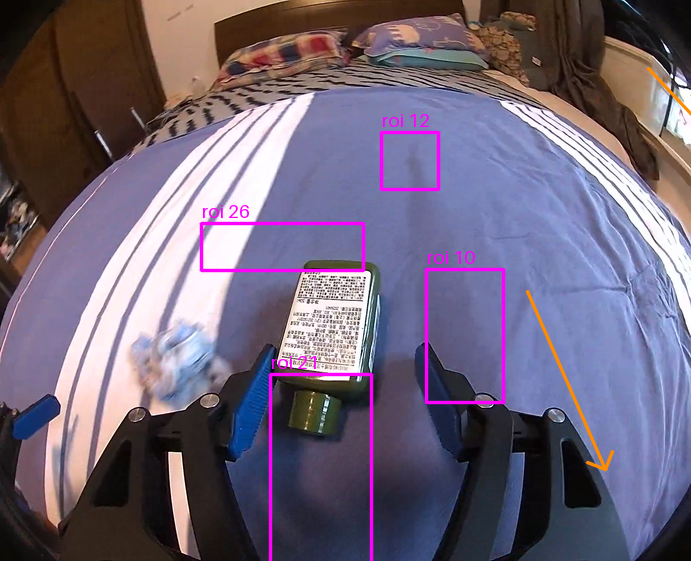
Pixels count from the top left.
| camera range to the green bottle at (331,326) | 11 cm. |
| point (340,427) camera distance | 11 cm. |
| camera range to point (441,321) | 13 cm. |
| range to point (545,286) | 14 cm. |
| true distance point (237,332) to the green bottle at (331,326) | 7 cm. |
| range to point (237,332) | 14 cm. |
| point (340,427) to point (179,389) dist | 9 cm. |
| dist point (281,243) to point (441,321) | 12 cm. |
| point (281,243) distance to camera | 19 cm. |
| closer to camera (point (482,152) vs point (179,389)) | Point (179,389). |
